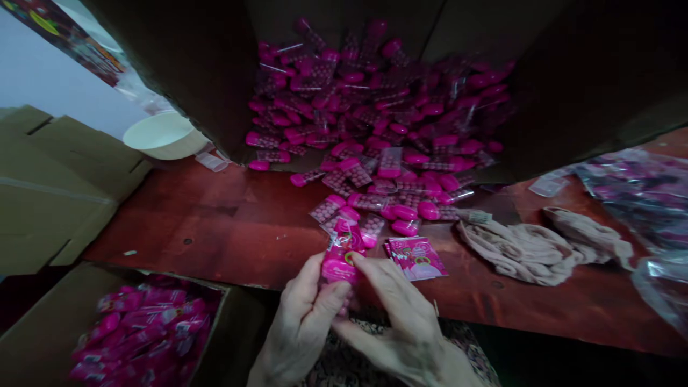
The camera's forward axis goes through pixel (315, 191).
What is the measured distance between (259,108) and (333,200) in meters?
0.297

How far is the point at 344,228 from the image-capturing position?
0.529 ft

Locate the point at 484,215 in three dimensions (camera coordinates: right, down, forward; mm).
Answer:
(264, 49, 264)

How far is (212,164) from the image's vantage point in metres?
0.373

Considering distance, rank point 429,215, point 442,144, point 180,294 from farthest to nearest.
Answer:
point 180,294 → point 442,144 → point 429,215

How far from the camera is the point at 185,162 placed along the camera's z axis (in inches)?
15.74

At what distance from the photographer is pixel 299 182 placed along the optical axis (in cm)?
33.6

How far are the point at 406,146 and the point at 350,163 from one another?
140 millimetres

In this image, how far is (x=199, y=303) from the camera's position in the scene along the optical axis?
1.198 feet

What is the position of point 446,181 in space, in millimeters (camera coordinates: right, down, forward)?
(229, -25, 296)

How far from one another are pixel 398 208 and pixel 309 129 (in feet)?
0.914

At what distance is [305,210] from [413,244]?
18.9cm

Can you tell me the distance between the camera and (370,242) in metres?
0.268

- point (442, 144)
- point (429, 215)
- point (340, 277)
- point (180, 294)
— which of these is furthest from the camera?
point (180, 294)

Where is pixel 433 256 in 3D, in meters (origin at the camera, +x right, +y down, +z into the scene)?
(0.176, 0.128, 0.253)

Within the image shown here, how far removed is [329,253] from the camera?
15.9 cm

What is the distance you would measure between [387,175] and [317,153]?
0.167 metres

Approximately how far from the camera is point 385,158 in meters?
0.306

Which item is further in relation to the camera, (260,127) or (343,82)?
(260,127)

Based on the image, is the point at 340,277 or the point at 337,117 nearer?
the point at 340,277

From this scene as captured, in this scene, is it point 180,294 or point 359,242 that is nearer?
point 359,242

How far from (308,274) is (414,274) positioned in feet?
0.593

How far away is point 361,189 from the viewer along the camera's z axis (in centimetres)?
31.8
